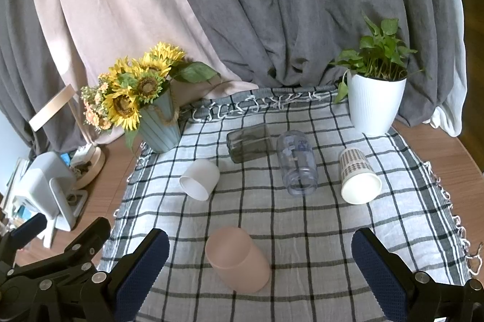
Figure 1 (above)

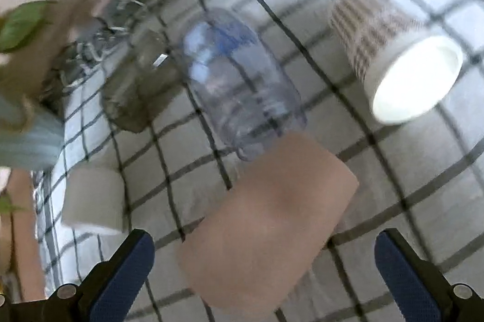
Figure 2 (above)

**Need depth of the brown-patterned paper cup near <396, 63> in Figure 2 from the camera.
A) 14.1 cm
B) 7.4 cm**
A)

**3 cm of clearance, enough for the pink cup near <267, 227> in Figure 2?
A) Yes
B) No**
B)

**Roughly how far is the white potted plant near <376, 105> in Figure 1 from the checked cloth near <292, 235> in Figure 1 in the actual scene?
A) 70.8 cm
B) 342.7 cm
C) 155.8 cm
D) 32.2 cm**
D)

